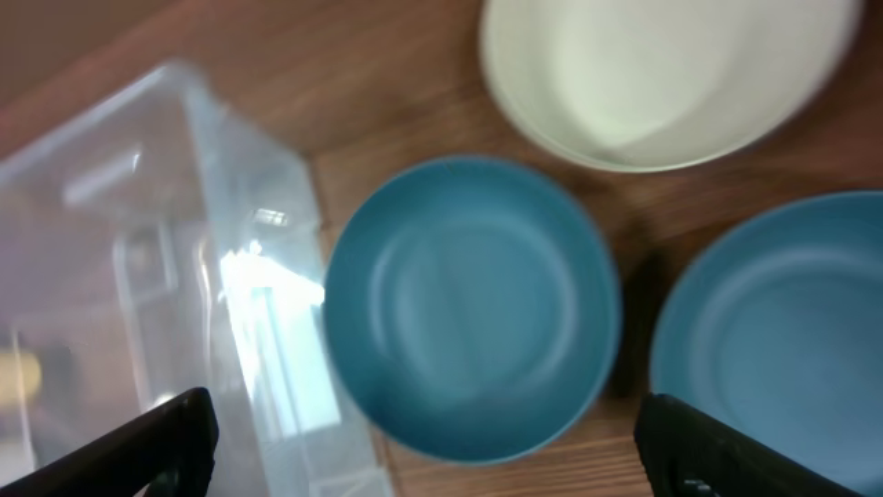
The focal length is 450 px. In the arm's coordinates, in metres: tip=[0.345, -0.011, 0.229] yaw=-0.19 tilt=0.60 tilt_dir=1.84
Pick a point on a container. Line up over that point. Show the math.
Container: at (163, 291)
Where the gripper would land: (536, 328)
Error right in the picture ≈ -0.362 m
Error up in the picture ≈ 0.025 m
Picture right, in the arm's axes = (cos(yaw), sin(yaw)) = (cos(-0.19), sin(-0.19)) = (0.982, -0.189)
Picture up, in the arm's axes = (-sin(yaw), cos(yaw)) = (0.189, 0.982)
Move = error right × picture right + error up × picture up = -0.362 × (0.982, -0.189) + 0.025 × (0.189, 0.982) = (-0.351, 0.093) m
Target = tip + move = (0.345, -0.011) + (-0.351, 0.093) = (-0.006, 0.082) m
Length of the move = √((-0.351)² + 0.093²) = 0.363 m
Lined up before the move (within 0.02 m)? 0.363 ≥ 0.02, so no
